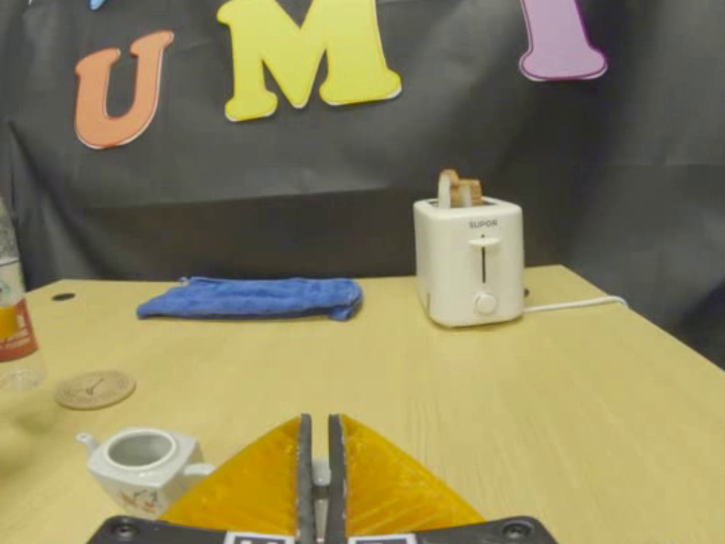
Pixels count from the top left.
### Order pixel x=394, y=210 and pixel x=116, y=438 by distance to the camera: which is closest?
pixel x=116, y=438

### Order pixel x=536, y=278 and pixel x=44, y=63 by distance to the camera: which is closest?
pixel x=536, y=278

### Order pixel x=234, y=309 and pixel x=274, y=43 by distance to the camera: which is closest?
pixel x=234, y=309

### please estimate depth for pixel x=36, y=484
roughly 213 mm

